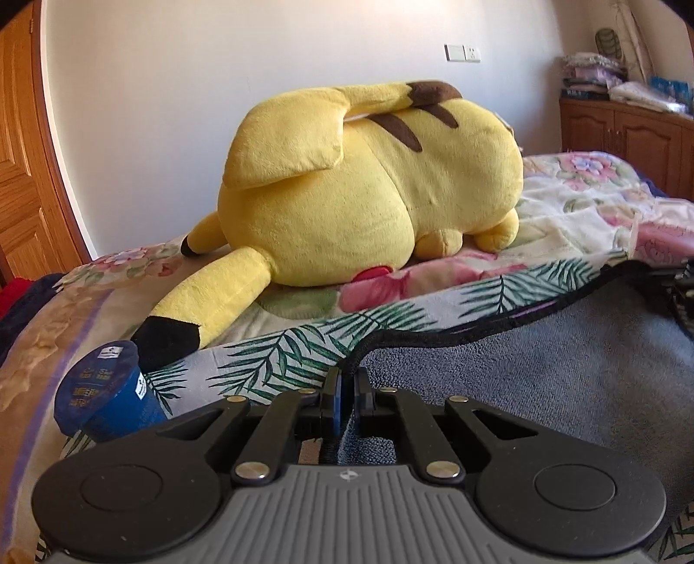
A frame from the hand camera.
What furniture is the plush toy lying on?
Bed
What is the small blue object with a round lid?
It is a blue cup-shaped container with a sealed lid.
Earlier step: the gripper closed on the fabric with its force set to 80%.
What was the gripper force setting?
The gripper force was set to 80%.
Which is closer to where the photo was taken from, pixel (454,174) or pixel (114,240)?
Pixel (454,174)
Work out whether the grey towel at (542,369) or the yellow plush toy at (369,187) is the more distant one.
The yellow plush toy
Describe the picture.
A gripper holds the edge of a grey cloth with black trim over a floral bed, with a big yellow plush toy, a blue container and a wooden cabinet in view.
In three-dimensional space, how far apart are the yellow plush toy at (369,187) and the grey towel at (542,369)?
0.231 m
